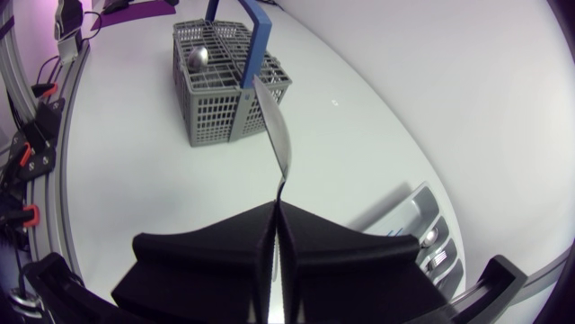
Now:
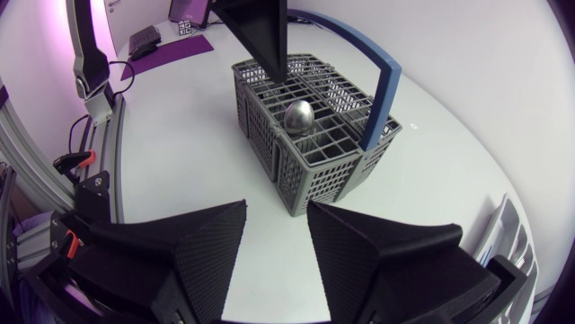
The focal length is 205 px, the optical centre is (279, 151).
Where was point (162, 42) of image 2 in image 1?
[134, 1]
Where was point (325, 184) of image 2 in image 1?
[214, 116]
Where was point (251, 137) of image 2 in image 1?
[177, 83]
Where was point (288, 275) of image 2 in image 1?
[177, 192]
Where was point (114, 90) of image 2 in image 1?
[83, 36]
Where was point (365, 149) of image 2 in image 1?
[242, 87]
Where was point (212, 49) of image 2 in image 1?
[174, 12]
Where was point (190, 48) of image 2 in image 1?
[156, 9]
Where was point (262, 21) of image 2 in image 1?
out of view
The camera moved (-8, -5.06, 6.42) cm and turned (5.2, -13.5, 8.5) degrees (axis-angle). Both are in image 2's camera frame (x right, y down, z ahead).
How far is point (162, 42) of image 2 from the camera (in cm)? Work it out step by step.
Match in image 1: (134, 1)
Lens distortion: too large to triangulate
Estimated depth ≈ 73.0 cm
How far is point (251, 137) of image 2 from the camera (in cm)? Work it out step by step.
Match in image 1: (177, 83)
Lens distortion: too large to triangulate
Estimated depth ≈ 32.6 cm
